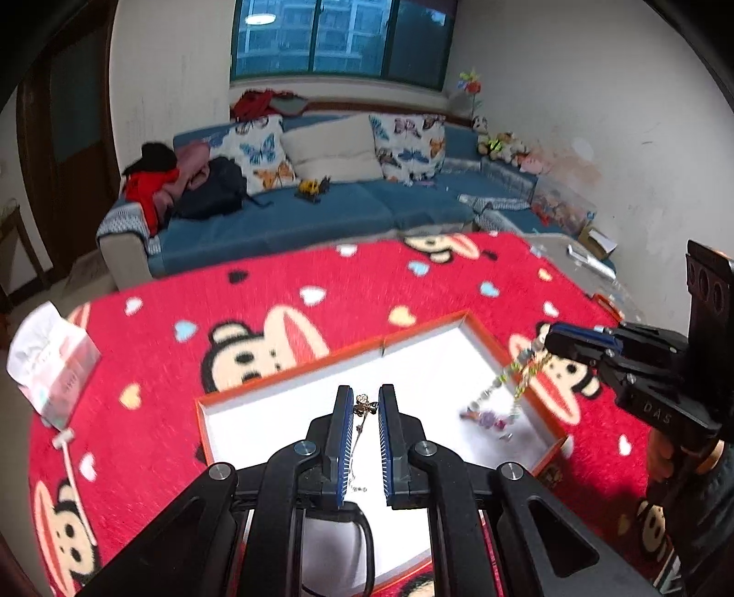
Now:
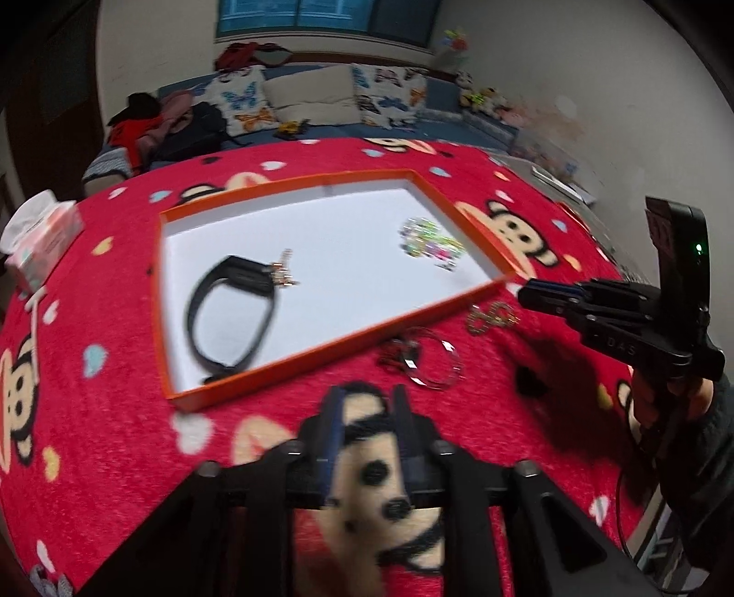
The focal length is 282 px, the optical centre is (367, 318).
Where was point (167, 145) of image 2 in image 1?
[184, 203]
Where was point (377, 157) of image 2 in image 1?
[423, 276]
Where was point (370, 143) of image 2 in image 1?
[413, 251]
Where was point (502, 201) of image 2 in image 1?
[548, 318]
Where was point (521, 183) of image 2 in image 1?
[562, 279]
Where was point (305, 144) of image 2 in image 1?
[344, 257]
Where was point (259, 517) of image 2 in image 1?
on the gripper
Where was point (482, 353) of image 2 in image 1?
hidden
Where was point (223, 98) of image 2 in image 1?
[241, 151]
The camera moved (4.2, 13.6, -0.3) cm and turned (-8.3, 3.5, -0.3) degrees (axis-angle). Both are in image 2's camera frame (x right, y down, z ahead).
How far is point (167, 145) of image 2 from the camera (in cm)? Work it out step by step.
Same point in image 1: (184, 203)
Lens distortion: too large to triangulate
Depth by eye ≈ 87.7 cm
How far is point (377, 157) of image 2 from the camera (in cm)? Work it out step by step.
Same point in image 1: (423, 276)
Lens distortion: too large to triangulate
Depth by eye ≈ 39.4 cm
